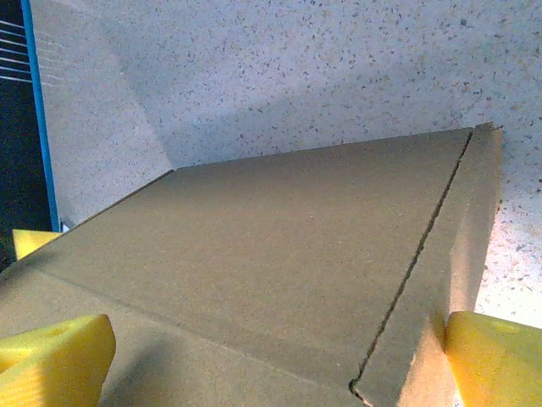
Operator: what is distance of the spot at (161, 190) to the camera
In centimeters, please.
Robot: About 29.2cm
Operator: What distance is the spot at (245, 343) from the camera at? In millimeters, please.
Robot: About 91mm
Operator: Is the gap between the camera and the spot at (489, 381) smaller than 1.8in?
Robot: No
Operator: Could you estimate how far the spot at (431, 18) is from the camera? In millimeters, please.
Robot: About 202mm
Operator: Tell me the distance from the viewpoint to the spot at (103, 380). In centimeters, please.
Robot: About 8.9cm
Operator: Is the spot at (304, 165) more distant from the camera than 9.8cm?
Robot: Yes
